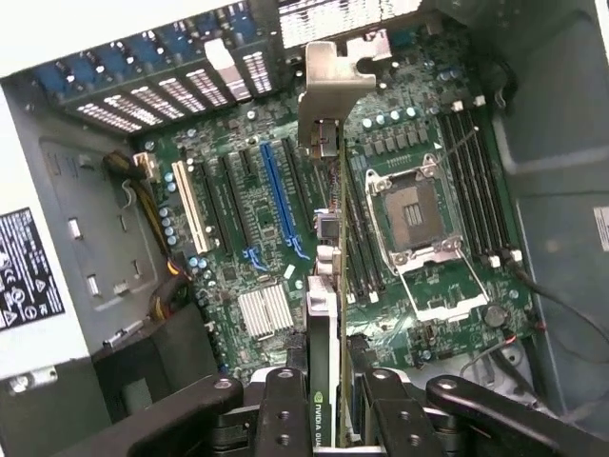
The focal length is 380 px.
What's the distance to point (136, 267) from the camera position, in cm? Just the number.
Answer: 30.5
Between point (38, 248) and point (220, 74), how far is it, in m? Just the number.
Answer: 0.167
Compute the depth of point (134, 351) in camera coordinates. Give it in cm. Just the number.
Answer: 23.9
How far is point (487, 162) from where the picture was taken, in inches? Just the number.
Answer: 13.6
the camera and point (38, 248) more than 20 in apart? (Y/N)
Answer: N
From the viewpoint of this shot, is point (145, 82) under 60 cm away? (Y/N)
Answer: Y
